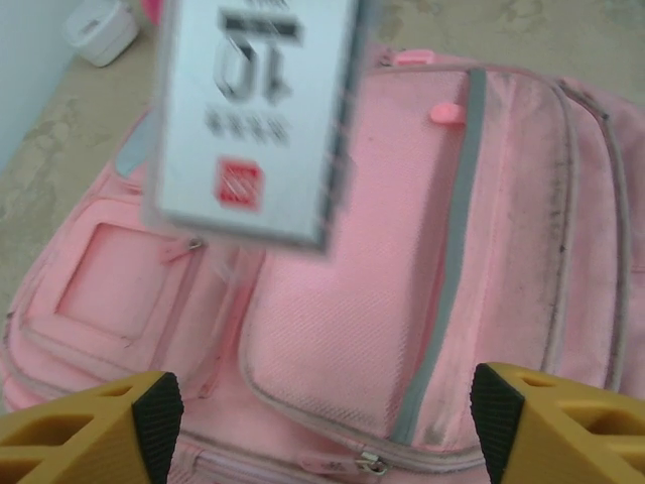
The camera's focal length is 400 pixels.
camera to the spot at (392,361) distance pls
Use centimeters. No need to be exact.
About 19 cm from the camera.
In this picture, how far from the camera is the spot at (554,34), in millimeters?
357 mm or so.
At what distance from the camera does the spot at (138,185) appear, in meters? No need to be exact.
It's 0.28 m away.
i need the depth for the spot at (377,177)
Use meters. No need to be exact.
Close to 0.24 m.
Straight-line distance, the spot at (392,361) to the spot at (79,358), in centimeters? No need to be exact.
Approximately 18 cm.
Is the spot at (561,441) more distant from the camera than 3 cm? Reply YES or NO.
YES
